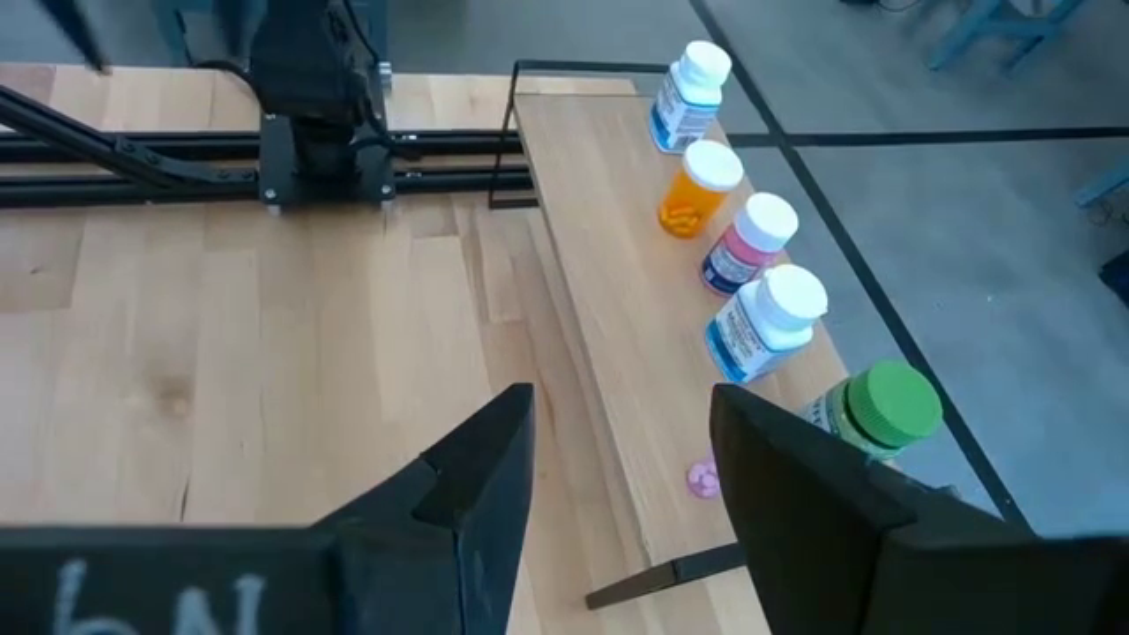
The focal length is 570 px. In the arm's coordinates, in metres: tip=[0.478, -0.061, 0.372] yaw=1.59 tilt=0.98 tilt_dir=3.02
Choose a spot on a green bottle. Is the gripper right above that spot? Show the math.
Green bottle: pixel (879, 411)
Spot straight below the gripper: (475, 625)
Offset right in the picture ≈ 0.185 m
Offset up in the picture ≈ 0.077 m
Picture right, in the arm's axes = (cos(yaw), sin(yaw)) = (cos(1.59), sin(1.59)) = (-0.019, 1.000)
Picture up, in the arm's axes = (-sin(yaw), cos(yaw)) = (-1.000, -0.019)
Move = offset right * picture right + offset up * picture up = 0.185 * (-0.019, 1.000) + 0.077 * (-1.000, -0.019) = (-0.081, 0.184) m
New position = tip + move = (0.478, -0.061) + (-0.081, 0.184) = (0.397, 0.123) m
Length of the move = sqrt((-0.081)^2 + 0.184^2) = 0.201 m
Lined up (within 0.02 m)? 0.201 >= 0.02, so no
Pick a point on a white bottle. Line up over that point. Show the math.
White bottle: pixel (688, 103)
Spot straight below the gripper: (475, 625)
Offset right in the picture ≈ 0.130 m
Offset up in the picture ≈ 0.367 m
Picture right, in the arm's axes = (cos(yaw), sin(yaw)) = (cos(1.59), sin(1.59)) = (-0.019, 1.000)
Picture up, in the arm's axes = (-sin(yaw), cos(yaw)) = (-1.000, -0.019)
Move = offset right * picture right + offset up * picture up = 0.130 * (-0.019, 1.000) + 0.367 * (-1.000, -0.019) = (-0.369, 0.123) m
New position = tip + move = (0.478, -0.061) + (-0.369, 0.123) = (0.109, 0.062) m
Length of the move = sqrt((-0.369)^2 + 0.123^2) = 0.389 m
Lined up to begin with (within 0.02 m)? 0.389 >= 0.02, so no
